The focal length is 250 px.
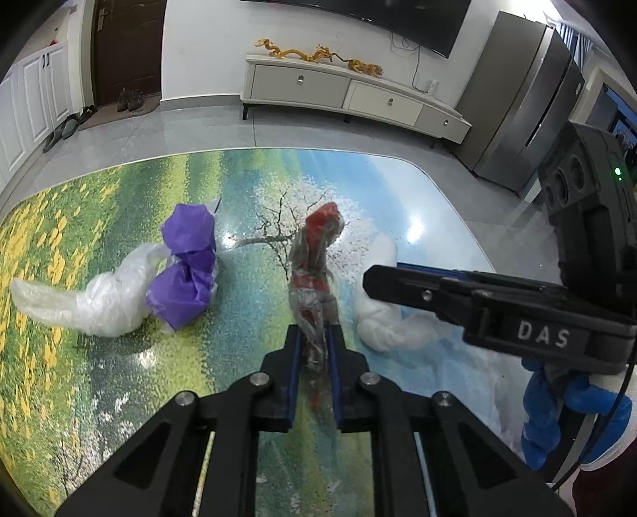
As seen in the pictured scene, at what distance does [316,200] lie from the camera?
0.200 meters

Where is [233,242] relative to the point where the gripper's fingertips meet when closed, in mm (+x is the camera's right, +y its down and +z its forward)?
(-55, -52, 28)

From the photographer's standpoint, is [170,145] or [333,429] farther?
[170,145]

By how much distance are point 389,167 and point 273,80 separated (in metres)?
1.323

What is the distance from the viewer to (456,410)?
0.188ft

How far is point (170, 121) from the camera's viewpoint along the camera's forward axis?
1.147m

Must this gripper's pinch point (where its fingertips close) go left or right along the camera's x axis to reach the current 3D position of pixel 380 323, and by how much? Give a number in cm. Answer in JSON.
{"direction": "right", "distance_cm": 3.6}

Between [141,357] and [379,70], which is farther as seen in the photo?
[379,70]

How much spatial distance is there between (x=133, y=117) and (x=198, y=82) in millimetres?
560

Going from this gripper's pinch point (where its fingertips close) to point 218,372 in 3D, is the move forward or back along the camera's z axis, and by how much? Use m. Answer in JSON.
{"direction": "back", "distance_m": 0.019}

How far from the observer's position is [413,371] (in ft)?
0.438

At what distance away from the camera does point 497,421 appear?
0.388ft

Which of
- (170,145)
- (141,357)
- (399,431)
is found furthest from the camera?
(170,145)

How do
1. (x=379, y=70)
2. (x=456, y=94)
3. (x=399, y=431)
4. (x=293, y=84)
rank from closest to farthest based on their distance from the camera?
1. (x=399, y=431)
2. (x=293, y=84)
3. (x=379, y=70)
4. (x=456, y=94)

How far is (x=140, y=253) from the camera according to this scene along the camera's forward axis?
0.093m

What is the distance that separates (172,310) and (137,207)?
0.119 metres

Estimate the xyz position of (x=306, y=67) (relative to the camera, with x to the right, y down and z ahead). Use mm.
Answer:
(-49, -1172, 1073)

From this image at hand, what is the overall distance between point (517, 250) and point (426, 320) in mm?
1699

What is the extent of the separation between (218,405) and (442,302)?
0.331 feet

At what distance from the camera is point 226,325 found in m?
0.127

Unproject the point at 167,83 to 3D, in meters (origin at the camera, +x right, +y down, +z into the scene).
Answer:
(-1.020, -1.276, 1.087)

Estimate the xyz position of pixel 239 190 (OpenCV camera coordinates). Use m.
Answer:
(-0.062, -0.065, 0.189)

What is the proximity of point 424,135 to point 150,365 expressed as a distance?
2.433 m

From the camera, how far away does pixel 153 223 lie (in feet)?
0.499

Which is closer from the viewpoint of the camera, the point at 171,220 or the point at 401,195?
the point at 171,220

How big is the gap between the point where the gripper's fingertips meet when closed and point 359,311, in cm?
2.8

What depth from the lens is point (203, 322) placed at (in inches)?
4.88
